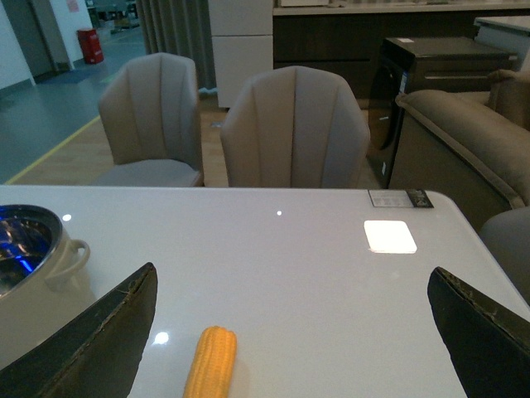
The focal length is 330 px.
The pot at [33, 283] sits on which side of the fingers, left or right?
Left.

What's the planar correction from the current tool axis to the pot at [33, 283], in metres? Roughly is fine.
0.28 metres left, 0.20 metres down.

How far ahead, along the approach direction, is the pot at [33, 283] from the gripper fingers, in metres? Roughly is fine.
0.21 metres.

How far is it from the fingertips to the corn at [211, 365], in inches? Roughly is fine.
13 inches.

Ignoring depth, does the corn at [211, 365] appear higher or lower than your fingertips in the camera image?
Lower.

